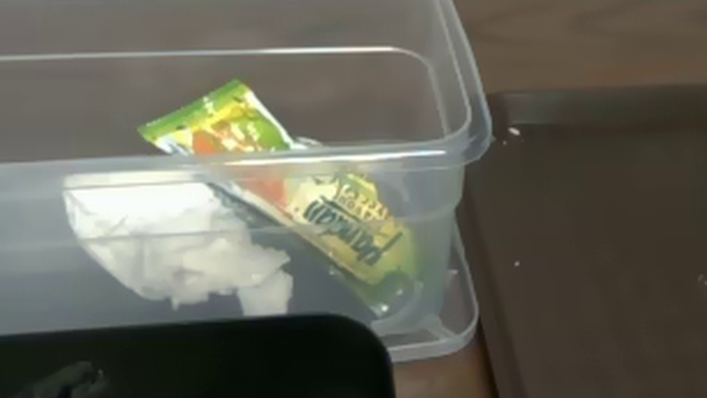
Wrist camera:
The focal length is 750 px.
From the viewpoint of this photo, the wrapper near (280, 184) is 242 millimetres away.
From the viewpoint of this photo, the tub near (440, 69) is 290 millimetres away.
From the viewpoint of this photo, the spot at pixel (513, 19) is 528 millimetres away.
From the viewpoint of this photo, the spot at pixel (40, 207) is 242 millimetres away.
